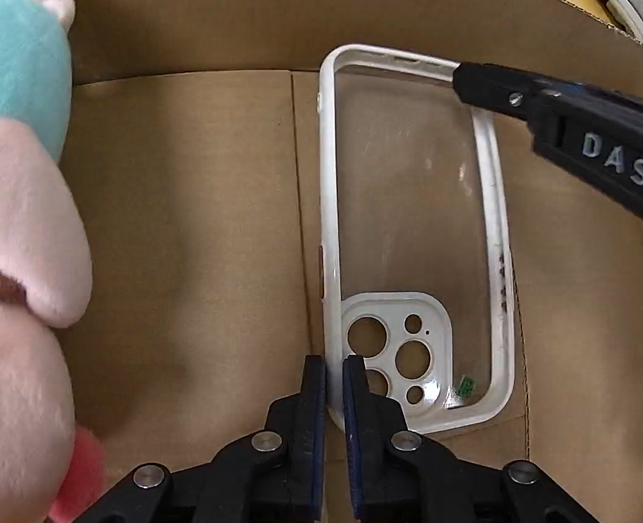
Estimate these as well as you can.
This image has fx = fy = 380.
Please tell me the depth of point 225,314 as seen from the camera. -> 13.1 cm
Distance of the cardboard box @ 212,1 from the lens? -> 12.5 cm
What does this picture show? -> It shows a clear phone case with a white frame lying in a cardboard box, with black gripper parts around it and a soft plush item on the left.
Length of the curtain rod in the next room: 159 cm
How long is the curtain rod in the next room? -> The curtain rod is 159 cm long.
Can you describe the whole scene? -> A transparent phone case with a white border and round camera cutouts lies on brown cardboard. Black gripper fingers come in from the bottom, and another black arm with white lettering reaches in from the upper right. Part of a pink and teal plush item is visible along the left edge.
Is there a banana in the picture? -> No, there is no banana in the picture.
I'd like to know how much farther point 632,366 is than point 278,506 from where the camera is. -> 10.0 cm
Which of the two, point 212,293 or point 317,391, is further from the camera? -> point 212,293
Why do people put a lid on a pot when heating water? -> A lid keeps the heat in, so the water boils faster.
